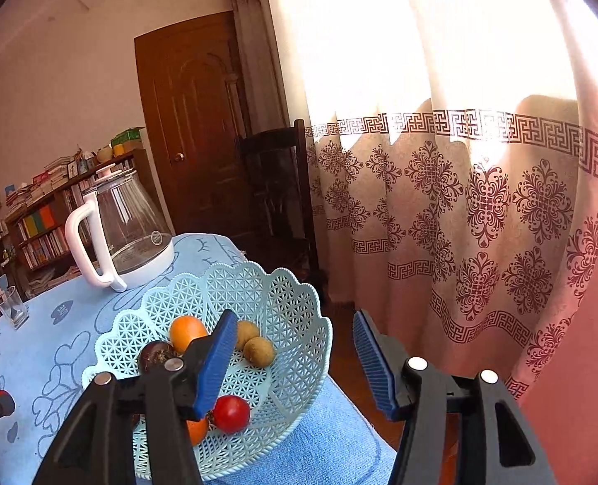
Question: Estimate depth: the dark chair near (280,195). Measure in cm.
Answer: Approximately 122 cm.

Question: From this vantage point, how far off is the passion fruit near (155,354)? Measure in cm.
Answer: Approximately 18 cm.

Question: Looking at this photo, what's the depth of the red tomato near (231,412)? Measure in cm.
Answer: Approximately 14 cm.

